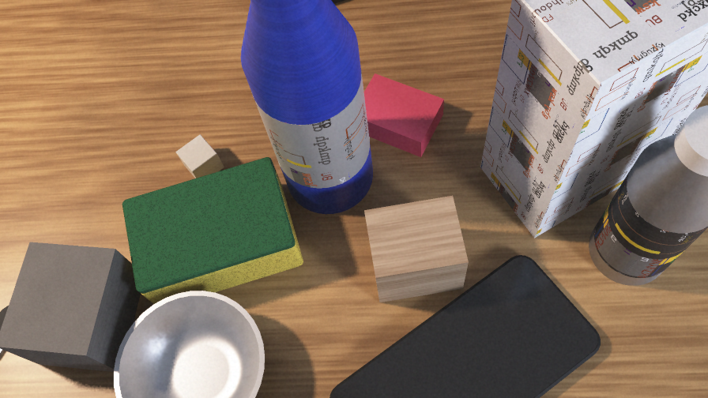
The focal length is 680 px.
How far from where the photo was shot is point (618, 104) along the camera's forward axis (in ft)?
1.03

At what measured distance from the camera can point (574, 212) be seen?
1.436 feet

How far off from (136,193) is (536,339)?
283 mm

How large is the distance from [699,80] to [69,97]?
16.81 inches

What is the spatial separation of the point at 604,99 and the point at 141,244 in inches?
10.85

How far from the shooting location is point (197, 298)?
0.41 meters

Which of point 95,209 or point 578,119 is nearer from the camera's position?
point 578,119

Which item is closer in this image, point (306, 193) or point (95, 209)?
point (306, 193)

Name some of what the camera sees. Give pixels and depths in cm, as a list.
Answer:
- sponge [211, 232]: 41.3 cm
- block [401, 114]: 46.0 cm
- cube [200, 158]: 45.8 cm

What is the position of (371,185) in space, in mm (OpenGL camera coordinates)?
(12, 9, -462)

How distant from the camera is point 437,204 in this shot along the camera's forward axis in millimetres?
398

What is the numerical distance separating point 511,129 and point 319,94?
0.12 m

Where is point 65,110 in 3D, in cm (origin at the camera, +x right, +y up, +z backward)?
(-21.6, 6.6, -50.9)

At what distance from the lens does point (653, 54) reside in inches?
11.26

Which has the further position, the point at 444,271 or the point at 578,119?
the point at 444,271

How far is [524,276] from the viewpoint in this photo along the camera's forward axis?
41.8 centimetres

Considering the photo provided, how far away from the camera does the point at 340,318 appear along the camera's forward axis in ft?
1.39

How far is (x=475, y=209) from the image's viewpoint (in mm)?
448
